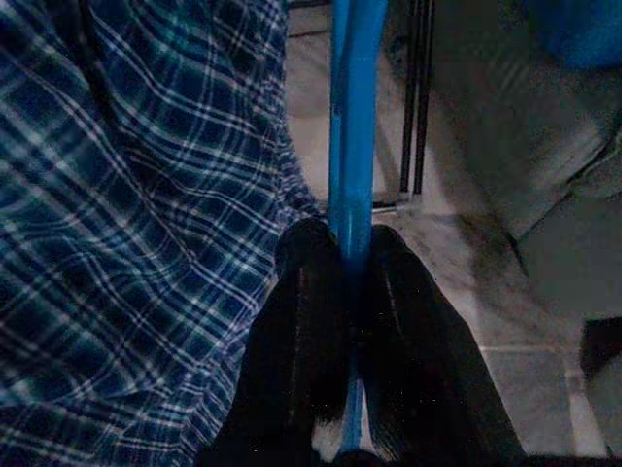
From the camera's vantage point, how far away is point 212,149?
16.2 centimetres

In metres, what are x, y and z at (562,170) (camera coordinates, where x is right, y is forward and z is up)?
(0.333, 0.524, 0.075)

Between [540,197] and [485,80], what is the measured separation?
200 millimetres

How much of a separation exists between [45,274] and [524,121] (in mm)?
592

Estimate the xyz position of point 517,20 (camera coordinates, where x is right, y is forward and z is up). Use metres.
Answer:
(0.273, 0.524, 0.275)

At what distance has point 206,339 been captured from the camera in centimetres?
17.3

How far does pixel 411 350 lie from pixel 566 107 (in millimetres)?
548

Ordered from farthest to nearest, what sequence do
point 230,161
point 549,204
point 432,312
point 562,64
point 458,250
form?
1. point 458,250
2. point 549,204
3. point 562,64
4. point 230,161
5. point 432,312

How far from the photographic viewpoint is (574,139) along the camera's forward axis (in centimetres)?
48.7

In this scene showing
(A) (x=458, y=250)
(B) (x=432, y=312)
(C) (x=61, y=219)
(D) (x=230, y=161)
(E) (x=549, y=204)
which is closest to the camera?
(B) (x=432, y=312)

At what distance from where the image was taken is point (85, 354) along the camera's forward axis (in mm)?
130

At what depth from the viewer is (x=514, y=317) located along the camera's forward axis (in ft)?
2.487

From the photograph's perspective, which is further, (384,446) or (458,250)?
(458,250)

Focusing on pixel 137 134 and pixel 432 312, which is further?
pixel 137 134

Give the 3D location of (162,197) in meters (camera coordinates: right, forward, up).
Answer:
(-0.060, 0.156, 0.012)

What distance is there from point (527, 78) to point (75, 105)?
1.881ft

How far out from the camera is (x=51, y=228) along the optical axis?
0.118 metres

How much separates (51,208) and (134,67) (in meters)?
0.054

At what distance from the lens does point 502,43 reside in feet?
1.830

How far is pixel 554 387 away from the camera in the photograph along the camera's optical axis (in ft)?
2.320

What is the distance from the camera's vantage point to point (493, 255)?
31.77 inches

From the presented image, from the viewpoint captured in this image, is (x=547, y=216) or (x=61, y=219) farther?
(x=547, y=216)

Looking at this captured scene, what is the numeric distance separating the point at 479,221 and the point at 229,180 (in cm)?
76.9
